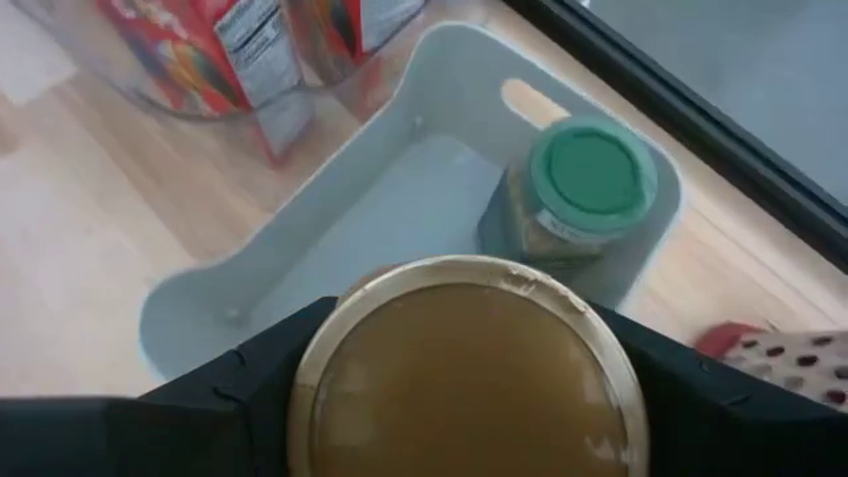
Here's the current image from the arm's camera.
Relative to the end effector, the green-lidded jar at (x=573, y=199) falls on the right.
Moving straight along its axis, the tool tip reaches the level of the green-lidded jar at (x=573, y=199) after 47 millimetres.
